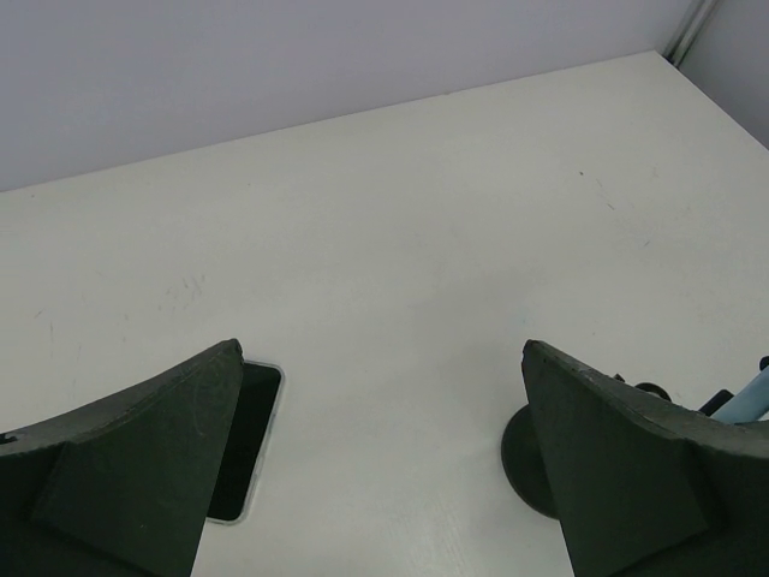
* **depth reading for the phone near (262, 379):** 0.474 m
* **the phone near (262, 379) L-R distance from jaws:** left by 0.124 m
